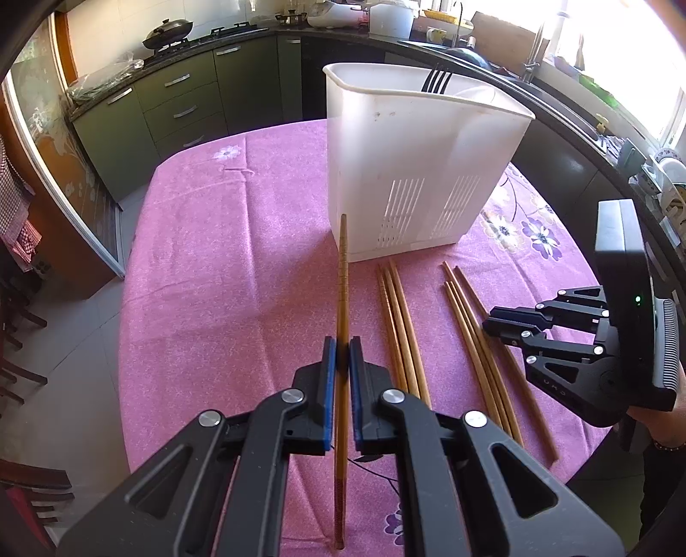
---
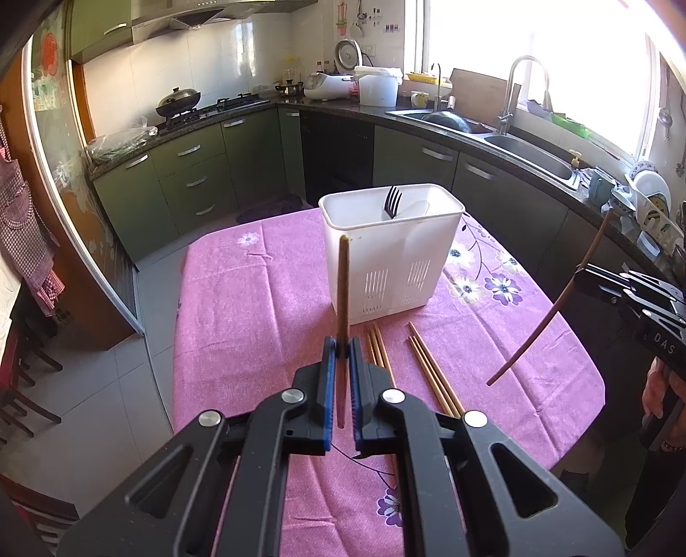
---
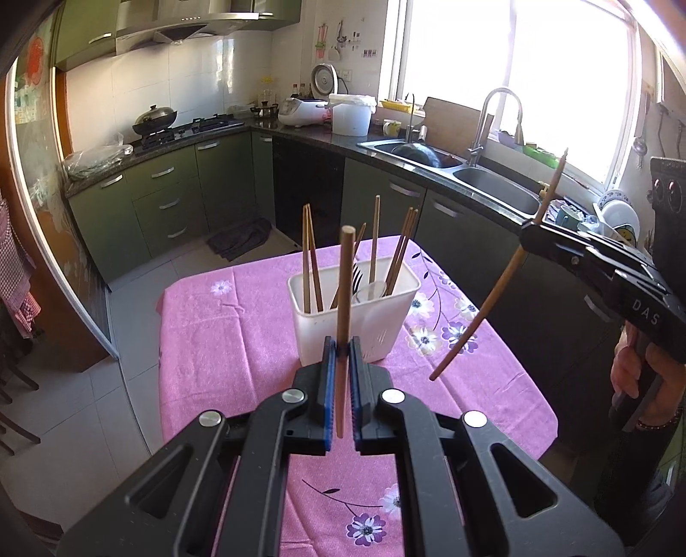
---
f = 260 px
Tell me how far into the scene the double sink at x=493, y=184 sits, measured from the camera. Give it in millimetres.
962
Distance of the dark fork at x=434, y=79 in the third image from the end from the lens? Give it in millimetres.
138
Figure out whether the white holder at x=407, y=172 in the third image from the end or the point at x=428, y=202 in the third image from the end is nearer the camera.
white holder at x=407, y=172 in the third image from the end
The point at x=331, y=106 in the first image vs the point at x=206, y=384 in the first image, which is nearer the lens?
point at x=331, y=106 in the first image
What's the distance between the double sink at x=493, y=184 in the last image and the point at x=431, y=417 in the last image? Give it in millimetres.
1194
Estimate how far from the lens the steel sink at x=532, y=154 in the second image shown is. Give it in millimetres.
793
